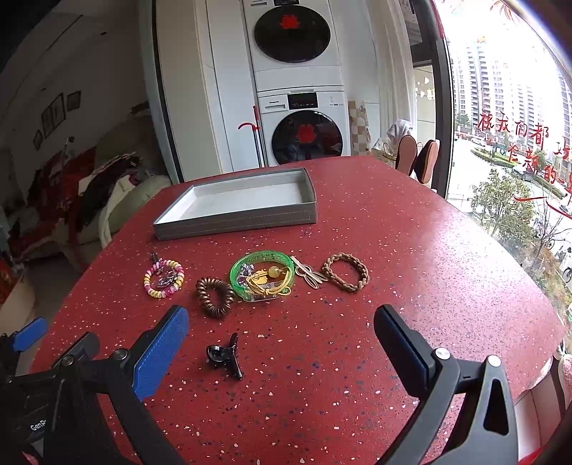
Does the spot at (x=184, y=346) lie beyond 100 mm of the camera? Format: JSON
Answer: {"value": true}
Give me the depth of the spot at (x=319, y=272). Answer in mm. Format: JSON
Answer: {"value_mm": 249}
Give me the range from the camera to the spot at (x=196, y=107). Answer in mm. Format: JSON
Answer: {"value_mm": 1009}
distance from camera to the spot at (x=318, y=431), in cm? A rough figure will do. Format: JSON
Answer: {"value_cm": 11}
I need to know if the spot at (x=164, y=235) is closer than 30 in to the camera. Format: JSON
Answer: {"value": true}
